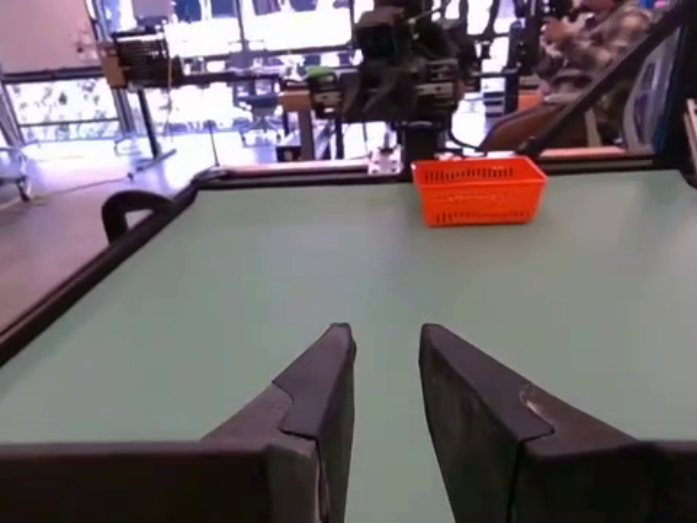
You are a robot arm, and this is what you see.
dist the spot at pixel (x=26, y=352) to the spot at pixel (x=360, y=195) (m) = 0.457
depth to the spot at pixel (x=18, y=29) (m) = 3.889
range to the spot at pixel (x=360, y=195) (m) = 0.698
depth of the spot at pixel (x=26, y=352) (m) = 0.397
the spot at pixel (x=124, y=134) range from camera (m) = 4.117
